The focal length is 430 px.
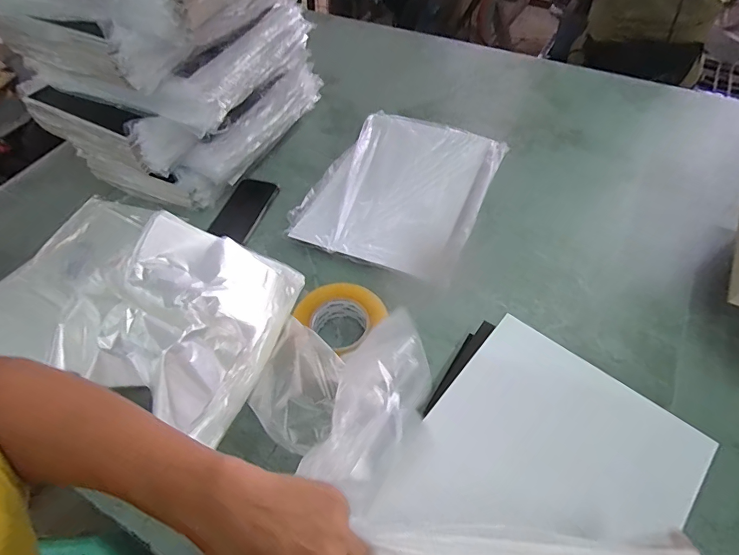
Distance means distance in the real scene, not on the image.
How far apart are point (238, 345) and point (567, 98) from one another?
34.28 inches

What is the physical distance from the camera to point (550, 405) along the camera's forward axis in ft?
1.673

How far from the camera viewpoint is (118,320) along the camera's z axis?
1.733 ft

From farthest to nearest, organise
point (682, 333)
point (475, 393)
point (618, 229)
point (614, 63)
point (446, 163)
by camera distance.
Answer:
1. point (614, 63)
2. point (446, 163)
3. point (618, 229)
4. point (682, 333)
5. point (475, 393)

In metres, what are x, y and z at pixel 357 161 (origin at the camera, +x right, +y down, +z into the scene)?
(-0.025, -0.229, 0.846)

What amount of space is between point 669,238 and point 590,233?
0.122 metres

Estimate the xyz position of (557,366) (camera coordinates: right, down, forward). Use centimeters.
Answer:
(23.2, 11.0, 53.6)

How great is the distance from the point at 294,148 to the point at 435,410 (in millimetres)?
630

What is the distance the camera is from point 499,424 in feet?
1.641

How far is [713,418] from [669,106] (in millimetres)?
670

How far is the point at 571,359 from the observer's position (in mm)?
543

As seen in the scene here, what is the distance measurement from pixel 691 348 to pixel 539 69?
29.23 inches

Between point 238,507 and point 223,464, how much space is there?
27mm

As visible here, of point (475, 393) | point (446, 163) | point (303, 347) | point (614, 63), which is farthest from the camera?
point (614, 63)

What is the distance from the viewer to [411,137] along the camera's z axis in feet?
2.892

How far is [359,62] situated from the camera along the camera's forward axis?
3.303 feet

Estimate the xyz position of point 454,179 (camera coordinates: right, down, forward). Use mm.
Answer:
(159, -183, 810)

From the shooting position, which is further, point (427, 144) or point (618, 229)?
point (427, 144)

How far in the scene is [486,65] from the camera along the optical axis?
104.9 centimetres

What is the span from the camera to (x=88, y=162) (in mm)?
902

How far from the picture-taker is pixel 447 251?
707mm

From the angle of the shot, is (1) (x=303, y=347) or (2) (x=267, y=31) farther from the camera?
(2) (x=267, y=31)
